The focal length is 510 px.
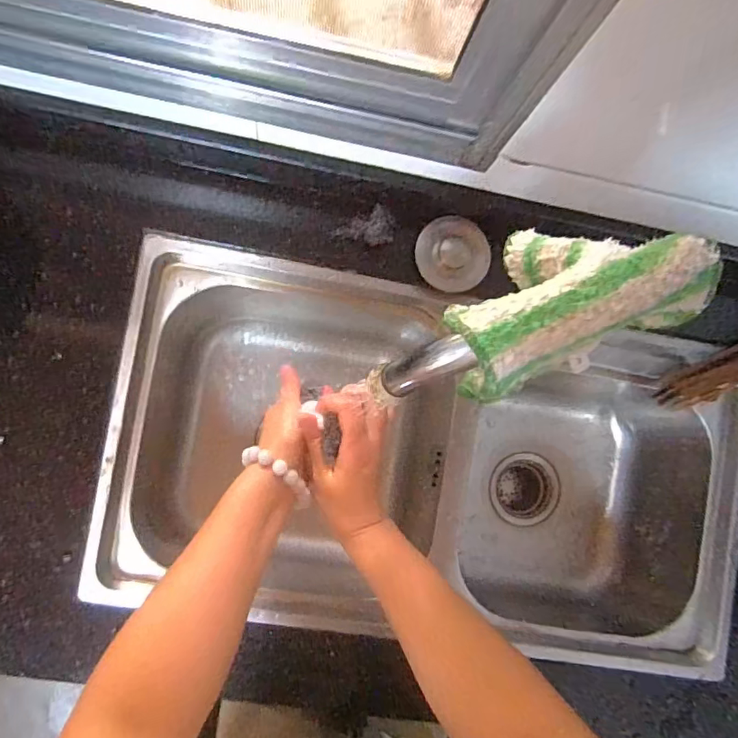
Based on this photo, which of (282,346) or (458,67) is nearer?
(458,67)

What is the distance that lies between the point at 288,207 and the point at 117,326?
0.750 feet

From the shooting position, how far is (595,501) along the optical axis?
77.4 cm

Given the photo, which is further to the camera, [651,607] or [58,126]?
[651,607]

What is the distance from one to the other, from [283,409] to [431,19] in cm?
41.3

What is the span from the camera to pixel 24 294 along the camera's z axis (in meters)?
0.529

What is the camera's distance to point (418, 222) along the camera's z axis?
599mm

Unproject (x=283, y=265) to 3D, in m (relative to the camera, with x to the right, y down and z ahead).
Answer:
(-0.102, -0.115, 0.601)

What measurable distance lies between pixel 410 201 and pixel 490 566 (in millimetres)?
513

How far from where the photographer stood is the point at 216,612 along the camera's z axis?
35.9 centimetres

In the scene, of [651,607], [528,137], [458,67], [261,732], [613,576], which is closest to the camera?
[458,67]

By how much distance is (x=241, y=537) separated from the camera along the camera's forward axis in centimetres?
39.0

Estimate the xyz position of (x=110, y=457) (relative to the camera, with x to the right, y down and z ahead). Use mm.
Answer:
(-280, 98, 527)

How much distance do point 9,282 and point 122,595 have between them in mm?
353

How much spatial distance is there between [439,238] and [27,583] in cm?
57.9

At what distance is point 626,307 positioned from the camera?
244 mm

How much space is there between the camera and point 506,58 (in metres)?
0.410

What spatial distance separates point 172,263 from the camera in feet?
1.870

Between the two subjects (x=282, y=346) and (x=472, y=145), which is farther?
(x=282, y=346)

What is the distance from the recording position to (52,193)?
1.764ft

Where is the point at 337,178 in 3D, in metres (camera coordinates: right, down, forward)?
(-0.038, -0.200, 0.576)

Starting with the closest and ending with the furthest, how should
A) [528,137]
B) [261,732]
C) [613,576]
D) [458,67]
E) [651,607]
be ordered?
1. [458,67]
2. [528,137]
3. [261,732]
4. [651,607]
5. [613,576]

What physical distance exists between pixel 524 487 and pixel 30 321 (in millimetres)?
708
